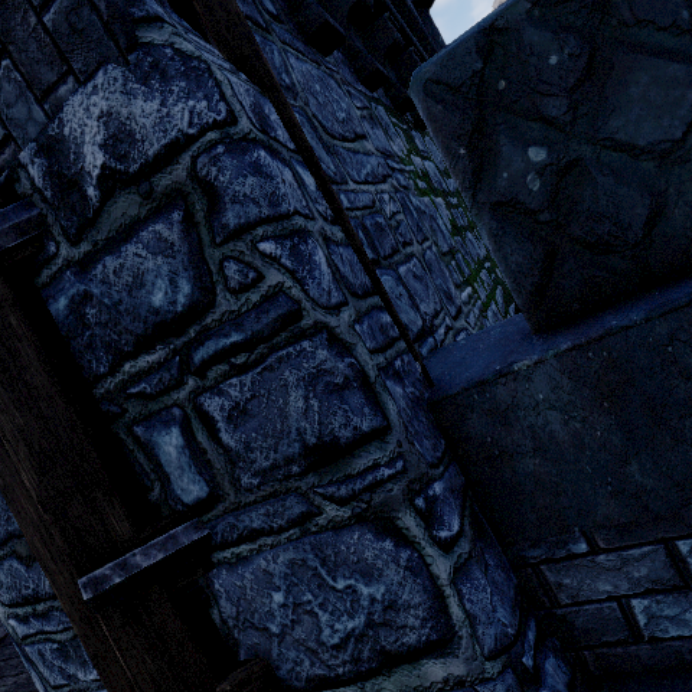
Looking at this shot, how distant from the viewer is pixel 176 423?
148cm

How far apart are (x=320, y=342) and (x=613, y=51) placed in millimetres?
1177

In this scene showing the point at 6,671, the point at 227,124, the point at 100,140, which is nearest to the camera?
the point at 227,124

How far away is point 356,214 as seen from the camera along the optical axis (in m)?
2.33

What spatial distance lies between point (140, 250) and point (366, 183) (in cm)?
168

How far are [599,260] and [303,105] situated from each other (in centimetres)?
166

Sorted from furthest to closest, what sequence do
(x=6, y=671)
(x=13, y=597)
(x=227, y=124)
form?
1. (x=6, y=671)
2. (x=13, y=597)
3. (x=227, y=124)

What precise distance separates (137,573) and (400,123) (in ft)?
14.7

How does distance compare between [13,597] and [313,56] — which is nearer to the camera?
[13,597]

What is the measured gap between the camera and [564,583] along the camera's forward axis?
4.79 ft

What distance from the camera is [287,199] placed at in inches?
49.3

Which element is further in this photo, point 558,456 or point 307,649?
point 307,649

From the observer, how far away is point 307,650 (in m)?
1.50

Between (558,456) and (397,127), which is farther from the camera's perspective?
(397,127)

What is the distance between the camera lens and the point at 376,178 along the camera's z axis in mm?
2960

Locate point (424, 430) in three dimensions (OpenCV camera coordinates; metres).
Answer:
(0.23, 0.25, 1.38)

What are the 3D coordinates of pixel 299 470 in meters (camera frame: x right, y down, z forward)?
(-0.13, 0.35, 1.34)

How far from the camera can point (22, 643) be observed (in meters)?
2.21

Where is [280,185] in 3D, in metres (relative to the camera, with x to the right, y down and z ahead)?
(-0.18, -0.44, 1.25)

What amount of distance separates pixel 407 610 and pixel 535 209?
126cm

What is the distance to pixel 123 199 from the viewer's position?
134 centimetres

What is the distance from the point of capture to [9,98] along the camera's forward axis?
54.8 inches

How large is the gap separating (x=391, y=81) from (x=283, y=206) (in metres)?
4.14
